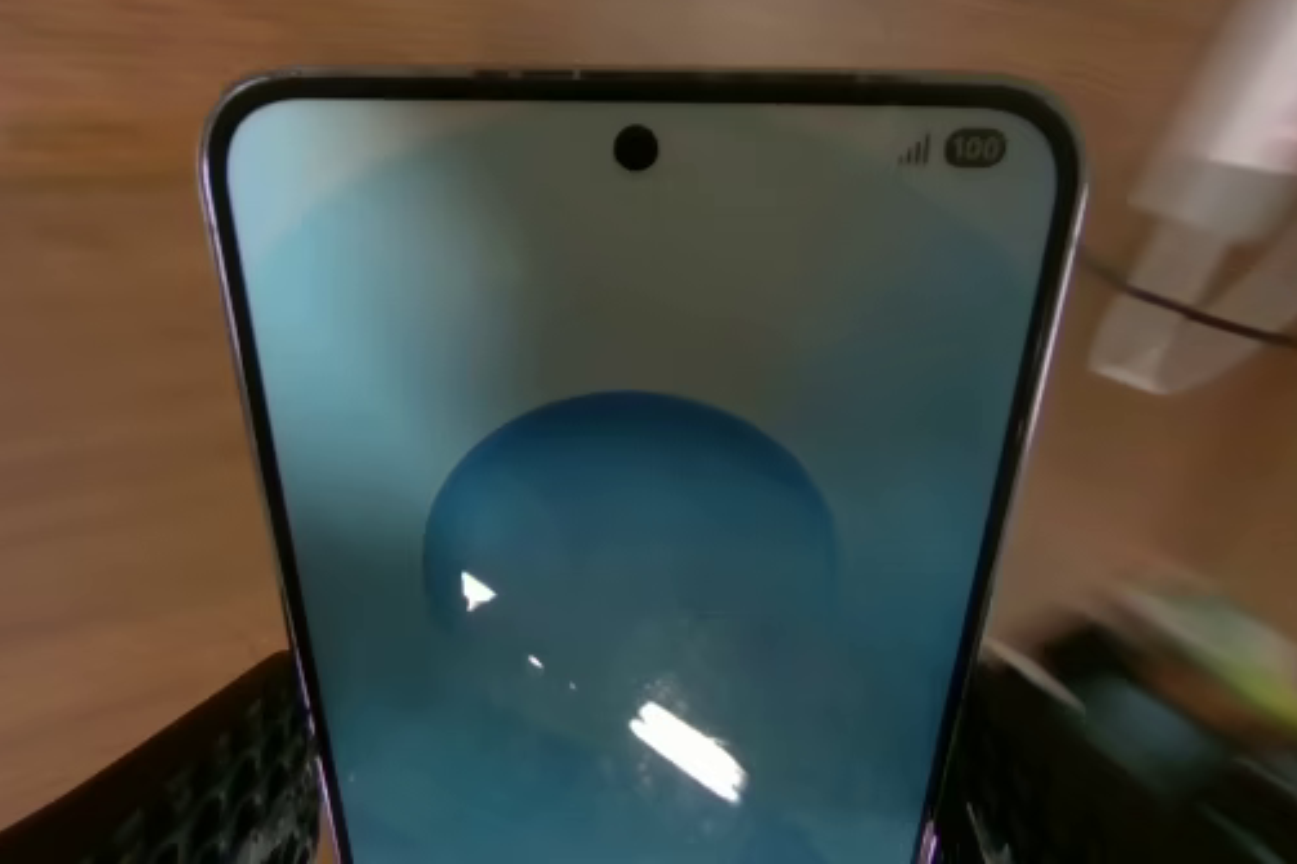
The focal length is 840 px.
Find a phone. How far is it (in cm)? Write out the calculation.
Pixel: (645, 305)
Endpoints: (259, 466), (1017, 466)
Size in the image = 1017 − 259 = 758 px
True size ≈ 7.7 cm
Depth = focal length × true size ÷ size in the image = 840 × 7.7 ÷ 758 = 8.5 cm
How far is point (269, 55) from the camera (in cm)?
16.7
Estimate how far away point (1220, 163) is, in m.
0.358
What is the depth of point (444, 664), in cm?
9.4
